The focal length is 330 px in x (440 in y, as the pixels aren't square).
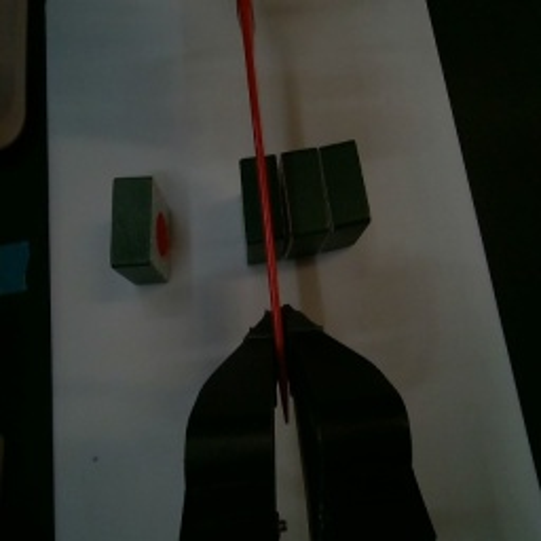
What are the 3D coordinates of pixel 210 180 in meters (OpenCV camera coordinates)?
(-0.038, -0.045, 0.207)

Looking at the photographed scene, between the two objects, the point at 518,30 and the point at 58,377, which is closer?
the point at 58,377

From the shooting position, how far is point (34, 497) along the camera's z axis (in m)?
0.18

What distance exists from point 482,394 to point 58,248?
10.36 inches

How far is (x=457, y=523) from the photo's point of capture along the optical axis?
0.18m

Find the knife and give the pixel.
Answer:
(258,148)

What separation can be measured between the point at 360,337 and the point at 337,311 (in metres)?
0.02

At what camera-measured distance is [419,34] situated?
0.23 metres

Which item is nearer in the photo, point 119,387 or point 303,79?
point 119,387

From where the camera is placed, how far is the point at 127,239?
0.16 m

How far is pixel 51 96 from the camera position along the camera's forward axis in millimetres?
215

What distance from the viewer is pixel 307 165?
0.559 ft

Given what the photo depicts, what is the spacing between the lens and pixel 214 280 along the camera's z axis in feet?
0.65

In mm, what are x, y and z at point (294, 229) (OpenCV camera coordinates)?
(12, -18, 165)

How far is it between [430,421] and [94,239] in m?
0.22

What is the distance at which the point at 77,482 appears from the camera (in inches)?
6.99

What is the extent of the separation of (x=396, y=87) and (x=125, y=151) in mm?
183

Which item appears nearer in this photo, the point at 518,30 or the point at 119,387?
the point at 119,387
